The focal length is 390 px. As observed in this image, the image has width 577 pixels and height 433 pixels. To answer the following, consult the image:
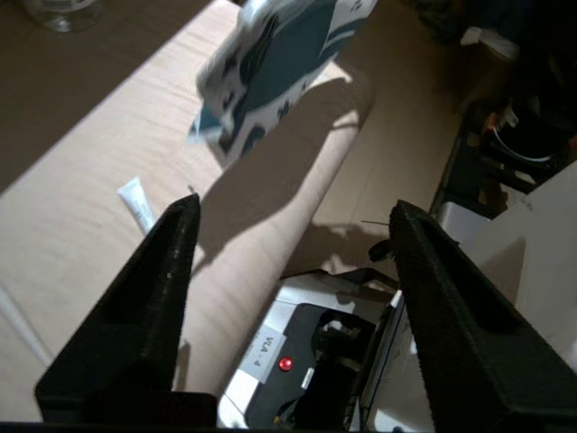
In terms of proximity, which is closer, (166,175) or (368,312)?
(166,175)

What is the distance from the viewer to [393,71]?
1.526 m

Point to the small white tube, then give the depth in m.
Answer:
[137,204], 0.294 m

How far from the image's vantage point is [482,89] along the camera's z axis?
1.332 metres

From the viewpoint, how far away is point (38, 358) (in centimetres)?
23.6

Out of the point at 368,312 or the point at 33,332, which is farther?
the point at 368,312

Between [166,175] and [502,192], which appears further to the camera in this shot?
[502,192]

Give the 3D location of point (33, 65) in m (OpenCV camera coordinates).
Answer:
(-0.229, -0.135, 0.335)

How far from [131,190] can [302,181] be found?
0.468ft

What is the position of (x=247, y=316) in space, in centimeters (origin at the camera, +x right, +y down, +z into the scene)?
(-3.1, 7.4, 28.5)

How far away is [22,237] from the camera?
0.270m

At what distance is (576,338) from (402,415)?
204 mm

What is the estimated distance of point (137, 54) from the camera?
363mm

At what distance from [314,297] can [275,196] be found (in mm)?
569

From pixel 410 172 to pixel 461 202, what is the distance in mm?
872

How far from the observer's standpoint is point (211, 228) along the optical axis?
0.304 meters

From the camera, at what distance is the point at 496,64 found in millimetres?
1277

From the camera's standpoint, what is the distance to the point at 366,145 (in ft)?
4.373
